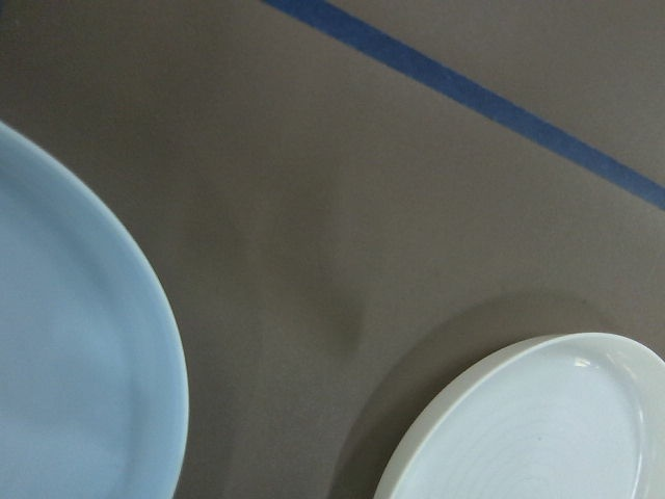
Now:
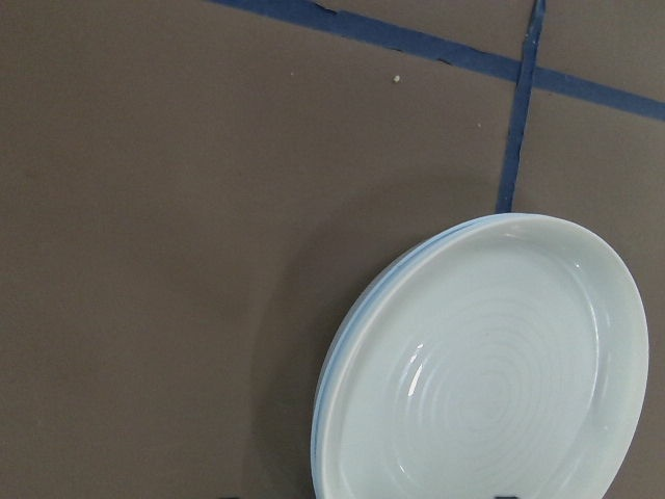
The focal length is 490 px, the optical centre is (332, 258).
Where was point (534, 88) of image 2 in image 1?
out of view
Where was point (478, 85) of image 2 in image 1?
out of view
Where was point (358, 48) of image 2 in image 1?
out of view
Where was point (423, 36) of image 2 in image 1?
out of view
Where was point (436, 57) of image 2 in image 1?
out of view
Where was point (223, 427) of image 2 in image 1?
out of view
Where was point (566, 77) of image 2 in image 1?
out of view
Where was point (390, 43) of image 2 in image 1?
out of view
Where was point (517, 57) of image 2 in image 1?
out of view
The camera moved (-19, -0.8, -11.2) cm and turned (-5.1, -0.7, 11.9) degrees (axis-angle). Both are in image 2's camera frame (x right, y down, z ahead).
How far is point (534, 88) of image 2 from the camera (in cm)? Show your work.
Match in image 1: out of view, so can't triangulate
Depth by eye ≈ 23.2 cm
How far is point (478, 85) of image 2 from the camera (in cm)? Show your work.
Match in image 1: out of view, so can't triangulate
Depth by eye ≈ 21.9 cm
